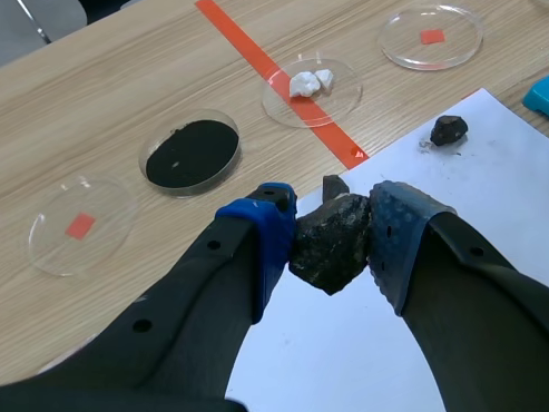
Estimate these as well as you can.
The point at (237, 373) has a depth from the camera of 26.8 cm.
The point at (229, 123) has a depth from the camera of 39.1 cm.
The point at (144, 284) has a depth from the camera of 31.7 cm.
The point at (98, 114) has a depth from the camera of 43.4 cm.
